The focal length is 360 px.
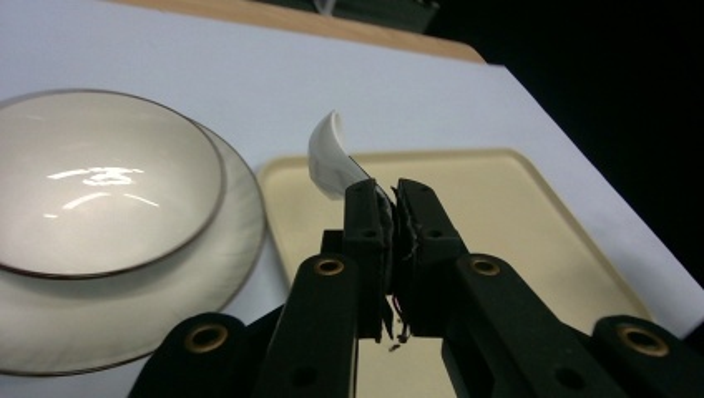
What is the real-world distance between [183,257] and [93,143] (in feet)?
0.270

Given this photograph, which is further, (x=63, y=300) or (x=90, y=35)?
(x=90, y=35)

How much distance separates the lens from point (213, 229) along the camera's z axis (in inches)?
9.44

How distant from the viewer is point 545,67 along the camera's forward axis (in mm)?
1107

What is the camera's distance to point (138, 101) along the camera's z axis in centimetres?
20.7

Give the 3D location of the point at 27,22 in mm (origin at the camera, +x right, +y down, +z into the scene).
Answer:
(-271, -148, 299)

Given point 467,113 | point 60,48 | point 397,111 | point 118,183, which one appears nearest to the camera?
point 118,183

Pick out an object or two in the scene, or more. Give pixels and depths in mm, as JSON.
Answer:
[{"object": "white ceramic spoon", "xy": [331, 155], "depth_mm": 160}]

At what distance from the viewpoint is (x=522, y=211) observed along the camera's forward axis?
427mm

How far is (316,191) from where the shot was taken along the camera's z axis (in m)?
0.314

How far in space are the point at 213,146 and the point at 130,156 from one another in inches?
2.08

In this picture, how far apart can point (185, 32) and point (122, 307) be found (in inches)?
11.88

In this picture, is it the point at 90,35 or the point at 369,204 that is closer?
the point at 369,204

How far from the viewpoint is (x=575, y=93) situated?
1.023 metres

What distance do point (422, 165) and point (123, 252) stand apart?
0.964 feet

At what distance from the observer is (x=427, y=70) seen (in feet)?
1.829

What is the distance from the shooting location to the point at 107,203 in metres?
0.216

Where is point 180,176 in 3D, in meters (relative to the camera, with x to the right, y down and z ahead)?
(-0.104, -0.014, 0.216)
